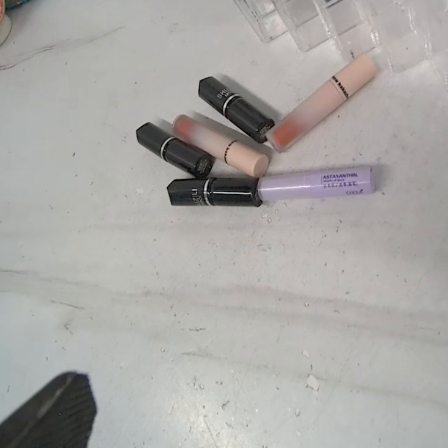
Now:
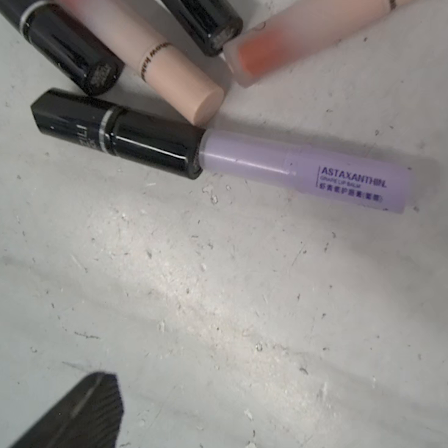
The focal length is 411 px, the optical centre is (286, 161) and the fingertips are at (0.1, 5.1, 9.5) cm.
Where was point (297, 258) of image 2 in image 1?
[321, 240]
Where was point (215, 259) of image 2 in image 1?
[273, 255]
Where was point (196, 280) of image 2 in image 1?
[263, 272]
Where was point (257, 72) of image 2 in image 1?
[284, 143]
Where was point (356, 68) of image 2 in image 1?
[336, 131]
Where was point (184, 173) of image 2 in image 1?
[251, 203]
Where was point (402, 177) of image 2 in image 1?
[367, 171]
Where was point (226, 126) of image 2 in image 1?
[271, 175]
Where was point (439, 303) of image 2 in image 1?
[409, 244]
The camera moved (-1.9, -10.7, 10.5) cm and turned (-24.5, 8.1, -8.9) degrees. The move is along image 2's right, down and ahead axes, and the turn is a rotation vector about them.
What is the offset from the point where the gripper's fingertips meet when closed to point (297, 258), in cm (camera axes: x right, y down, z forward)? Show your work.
In image 1: (321, 240)
Lens distortion: small
Without the rotation = (321, 240) rotated by (24.5, -8.1, 8.9) degrees = (263, 62)
Disparity in y = 62 - 258 = -196 px
Pixels from centre = 62 - 161 = -99 px
Depth = (focal length * move down - pixels from centre * move ahead) / disparity = (411 * (-10.7) - (-99) * 10.5) / (-196) = (-4397.7 - (-1039.5)) / (-196) = -3358.2 / (-196) = 17.1 cm
Right of the camera ~ 0.5 cm
Down from the camera ~ 3.8 cm
Offset = (right, down, depth) - fingertips = (0.5, 3.8, 17.1) - (0.1, 5.1, 9.5) = (0.4, -1.3, 7.6) cm
Between the fingers? no
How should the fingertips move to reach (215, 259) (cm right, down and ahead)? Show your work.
In image 1: (273, 255)
Lens distortion: small
Without the rotation = (273, 255) rotated by (24.5, -8.1, 8.9) degrees = (213, 69)
Disparity in y = 69 - 259 = -190 px
Pixels from centre = 69 - 161 = -92 px
Depth = (focal length * move down - pixels from centre * move ahead) / disparity = (411 * (-10.7) - (-92) * 10.5) / (-190) = (-4397.7 - (-966)) / (-190) = -3431.7 / (-190) = 18.1 cm
Right of the camera ~ -3.1 cm
Down from the camera ~ 4.0 cm
Offset = (right, down, depth) - fingertips = (-3.1, 4.0, 18.1) - (0.1, 5.1, 9.5) = (-3.2, -1.1, 8.6) cm
Between the fingers? no
